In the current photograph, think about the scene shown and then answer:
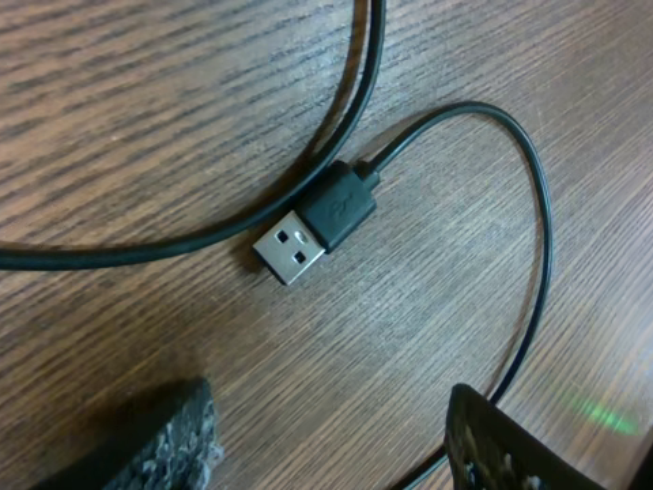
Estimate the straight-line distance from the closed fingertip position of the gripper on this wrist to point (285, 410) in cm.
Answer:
2.3

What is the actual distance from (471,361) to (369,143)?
93 millimetres

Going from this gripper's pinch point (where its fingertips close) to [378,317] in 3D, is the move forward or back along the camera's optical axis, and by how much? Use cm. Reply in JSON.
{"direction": "forward", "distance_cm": 3.2}

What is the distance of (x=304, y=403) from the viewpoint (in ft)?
0.382

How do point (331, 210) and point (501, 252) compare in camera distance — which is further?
point (501, 252)

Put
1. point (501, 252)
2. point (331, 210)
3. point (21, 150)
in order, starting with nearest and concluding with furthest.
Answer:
1. point (21, 150)
2. point (331, 210)
3. point (501, 252)

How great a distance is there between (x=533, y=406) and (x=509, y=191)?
0.105m

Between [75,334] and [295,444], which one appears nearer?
[75,334]

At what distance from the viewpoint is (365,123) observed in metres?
0.112

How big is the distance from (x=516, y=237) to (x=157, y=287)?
12.8 centimetres

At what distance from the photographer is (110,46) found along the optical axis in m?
0.077

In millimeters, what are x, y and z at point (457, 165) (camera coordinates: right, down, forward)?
(41, -25, 135)

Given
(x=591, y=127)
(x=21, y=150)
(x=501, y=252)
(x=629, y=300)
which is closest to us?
(x=21, y=150)

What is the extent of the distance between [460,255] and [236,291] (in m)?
0.079

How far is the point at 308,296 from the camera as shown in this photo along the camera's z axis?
111 mm

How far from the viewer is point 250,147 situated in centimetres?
9.5

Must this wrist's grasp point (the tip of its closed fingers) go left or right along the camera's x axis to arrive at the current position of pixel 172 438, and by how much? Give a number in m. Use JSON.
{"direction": "left", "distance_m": 0.027}

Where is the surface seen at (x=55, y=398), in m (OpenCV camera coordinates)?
(-0.050, 0.028, 0.081)

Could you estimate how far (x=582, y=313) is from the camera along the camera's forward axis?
0.210m

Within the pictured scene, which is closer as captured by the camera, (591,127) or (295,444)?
(295,444)

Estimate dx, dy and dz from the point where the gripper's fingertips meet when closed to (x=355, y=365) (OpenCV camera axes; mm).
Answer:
(8, 0, 30)

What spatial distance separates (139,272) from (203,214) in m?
0.017

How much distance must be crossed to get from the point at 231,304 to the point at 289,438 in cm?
4.3

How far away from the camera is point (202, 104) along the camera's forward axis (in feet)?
0.287

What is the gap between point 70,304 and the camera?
0.263 feet

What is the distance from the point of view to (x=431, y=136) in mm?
127

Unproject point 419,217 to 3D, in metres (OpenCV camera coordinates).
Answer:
(0.027, -0.008, 0.130)
